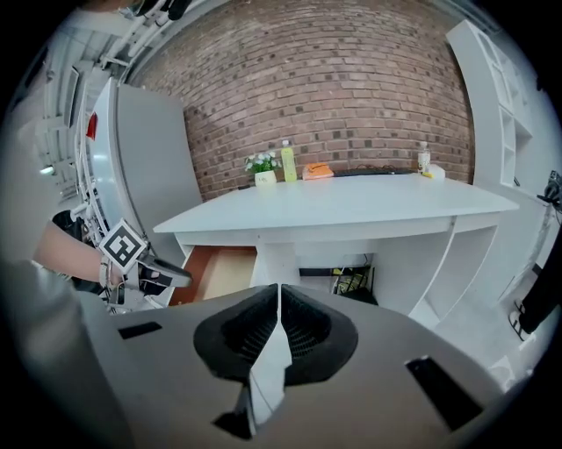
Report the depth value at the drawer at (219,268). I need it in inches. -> Roughly 18.5 inches.
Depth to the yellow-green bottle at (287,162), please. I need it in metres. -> Roughly 0.672 metres.
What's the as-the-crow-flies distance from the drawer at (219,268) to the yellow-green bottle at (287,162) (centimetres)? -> Roughly 60.0 centimetres.
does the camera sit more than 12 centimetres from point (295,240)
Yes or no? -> Yes.
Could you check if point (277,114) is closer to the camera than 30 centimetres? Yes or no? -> No.
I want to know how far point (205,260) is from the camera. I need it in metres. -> Roughly 0.487 metres.
